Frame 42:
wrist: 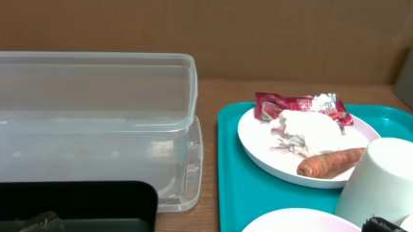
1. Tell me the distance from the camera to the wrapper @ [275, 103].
about 43.9 cm
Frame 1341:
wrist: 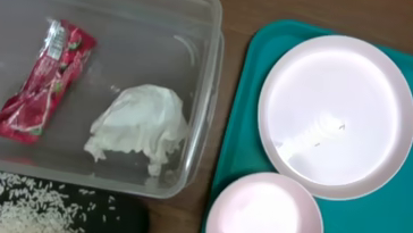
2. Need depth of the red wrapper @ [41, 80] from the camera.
about 40.7 cm
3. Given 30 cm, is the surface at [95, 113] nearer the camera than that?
no
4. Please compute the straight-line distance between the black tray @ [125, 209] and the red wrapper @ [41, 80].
about 16.0 cm
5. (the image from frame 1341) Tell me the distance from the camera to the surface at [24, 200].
about 41.3 cm
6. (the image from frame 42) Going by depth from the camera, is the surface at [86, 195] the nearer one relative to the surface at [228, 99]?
yes
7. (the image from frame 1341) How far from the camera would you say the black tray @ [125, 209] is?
about 41.2 cm
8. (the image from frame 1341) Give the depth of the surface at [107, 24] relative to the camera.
about 43.0 cm
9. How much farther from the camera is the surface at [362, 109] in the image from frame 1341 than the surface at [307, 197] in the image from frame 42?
8.5 cm
